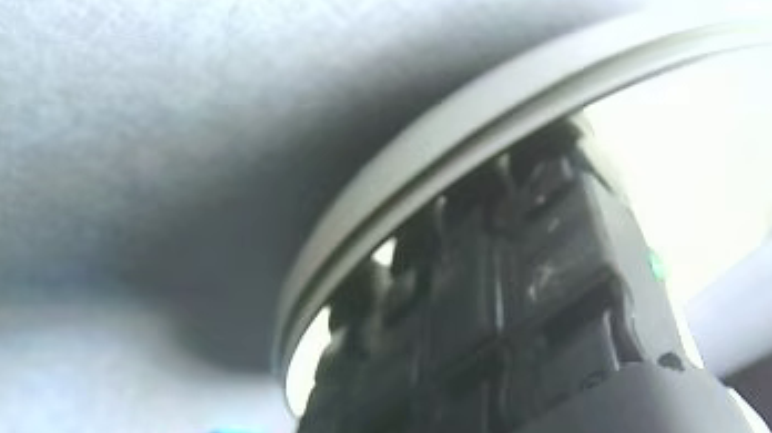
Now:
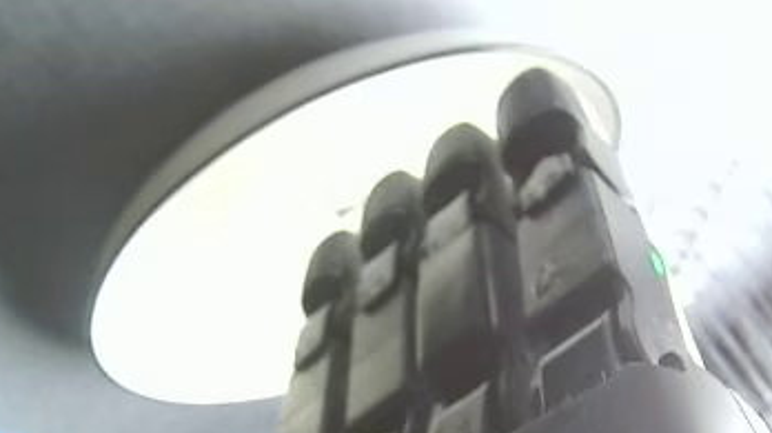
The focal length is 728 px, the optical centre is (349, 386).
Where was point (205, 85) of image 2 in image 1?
[372, 95]
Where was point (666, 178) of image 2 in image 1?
out of view
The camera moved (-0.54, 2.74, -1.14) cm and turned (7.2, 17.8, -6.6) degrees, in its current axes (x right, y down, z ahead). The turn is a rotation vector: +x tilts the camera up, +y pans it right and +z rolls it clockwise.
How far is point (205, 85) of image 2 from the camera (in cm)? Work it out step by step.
In image 1: (372, 95)
Lens distortion: small
Without the rotation = (372, 95) rotated by (-7.2, -17.8, 6.6) degrees = (173, 181)
Parallax in y = 181 - 85 = 96 px
Pixels from centre = 181 - 386 = -205 px
Depth = (focal length × move down - pixels from centre × move ahead) / parallax = (728 × 2.74 - (-205) × (-1.14)) / 96 = (1994.72 - 233.7) / 96 = 1761.02 / 96 = 18.3 cm
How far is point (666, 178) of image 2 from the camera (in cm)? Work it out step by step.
In image 1: out of view, so can't triangulate
Depth ≈ 34.8 cm
